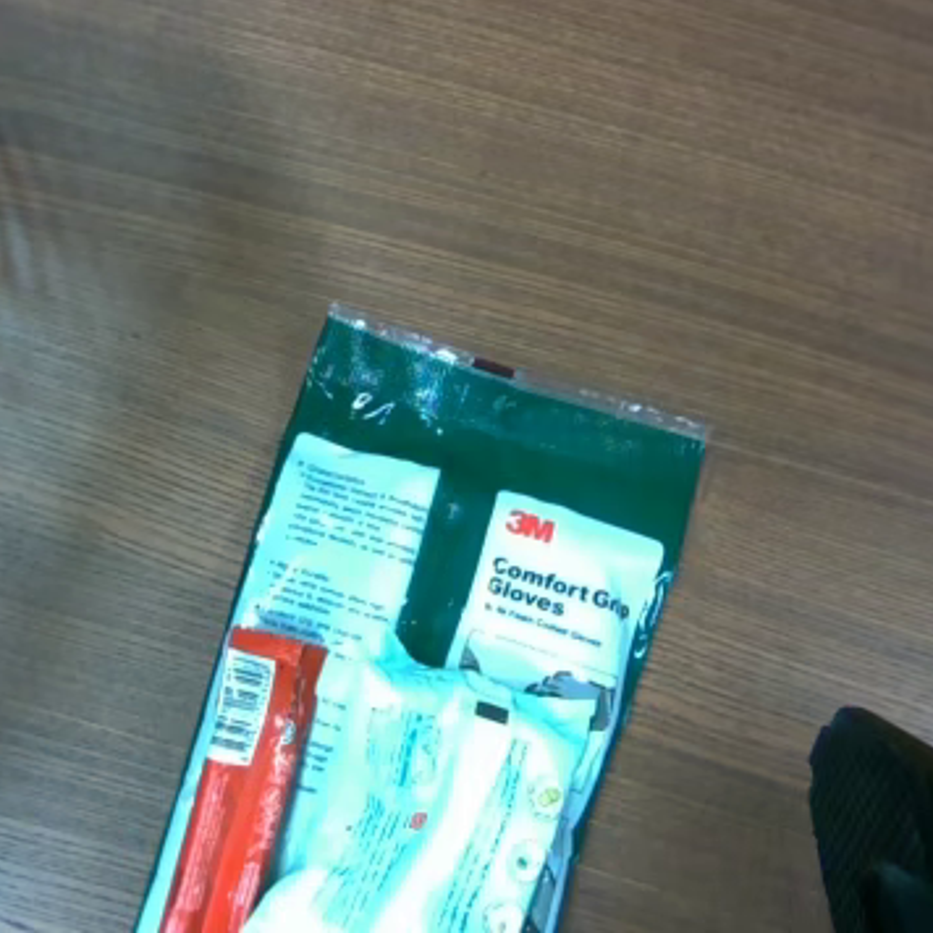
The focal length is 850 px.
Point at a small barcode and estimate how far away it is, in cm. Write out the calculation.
Location: (250, 672)
Edge pixels: (230, 764), (251, 656)
Size in the image = √((251 - 230)² + (764 - 656)²) = 110 px
True size ≈ 3.2 cm
Distance = focal length · true size / size in the image = 850 · 3.2 / 110 = 24.7 cm
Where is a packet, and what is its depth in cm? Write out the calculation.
Location: (465, 551)
Edge pixels: (249, 557), (636, 684)
Size in the image = √((636 - 249)² + (684 - 557)²) = 407 px
True size ≈ 13.4 cm
Distance = focal length · true size / size in the image = 850 · 13.4 / 407 = 28.0 cm
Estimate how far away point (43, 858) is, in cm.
27.4
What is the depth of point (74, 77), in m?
0.320
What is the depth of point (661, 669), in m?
0.290
